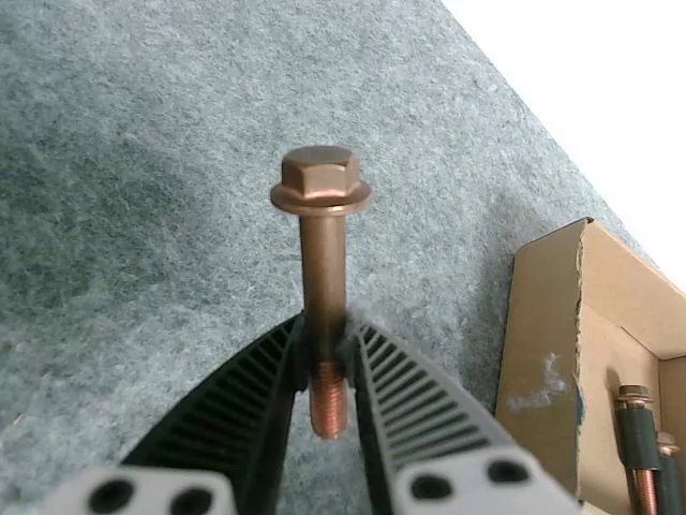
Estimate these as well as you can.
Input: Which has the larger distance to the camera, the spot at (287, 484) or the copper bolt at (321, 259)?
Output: Probably the spot at (287, 484).
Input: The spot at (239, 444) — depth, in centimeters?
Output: About 8.6 centimeters.
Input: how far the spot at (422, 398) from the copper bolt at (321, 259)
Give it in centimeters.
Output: I get 3.5 centimeters.
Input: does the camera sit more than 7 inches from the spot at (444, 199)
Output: yes
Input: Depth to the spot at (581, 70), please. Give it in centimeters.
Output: Depth: 34.5 centimeters.
